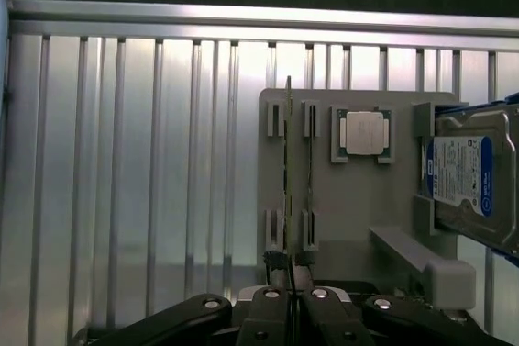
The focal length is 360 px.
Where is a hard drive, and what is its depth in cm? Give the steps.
Position in the image: (473, 172)
Opposite edges: (488, 105), (488, 246)
Span in pixels = 246 − 105 = 141 px
True span ≈ 10.2 cm
Distance from the camera = focal length × true span ÷ span in pixels = 360 × 10.2 ÷ 141 = 26.0 cm
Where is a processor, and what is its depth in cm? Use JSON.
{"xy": [364, 132], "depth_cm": 35.9}
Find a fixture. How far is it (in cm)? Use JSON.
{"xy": [345, 208], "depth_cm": 36.9}
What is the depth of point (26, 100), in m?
0.373
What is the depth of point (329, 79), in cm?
38.3
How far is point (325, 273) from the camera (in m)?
0.365
